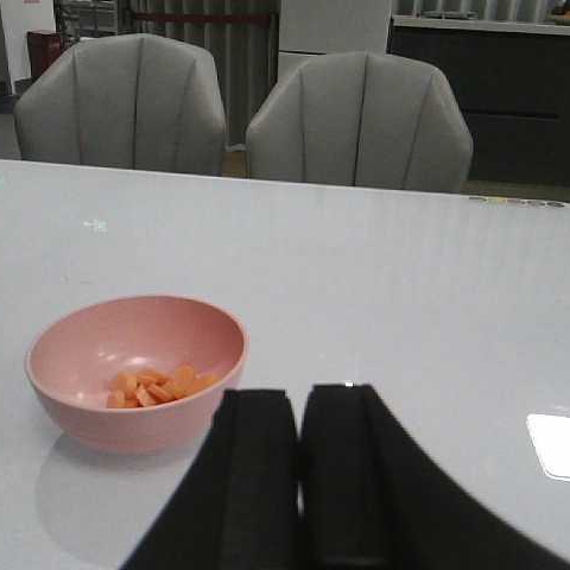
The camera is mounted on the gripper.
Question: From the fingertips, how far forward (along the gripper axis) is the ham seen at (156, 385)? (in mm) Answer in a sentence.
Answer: The along-axis distance from the fingertips to the ham seen at (156, 385) works out to 246 mm.

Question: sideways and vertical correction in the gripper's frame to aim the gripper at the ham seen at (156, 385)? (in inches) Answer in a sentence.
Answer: Move the gripper 3.6 in to the left and 5.5 in down.

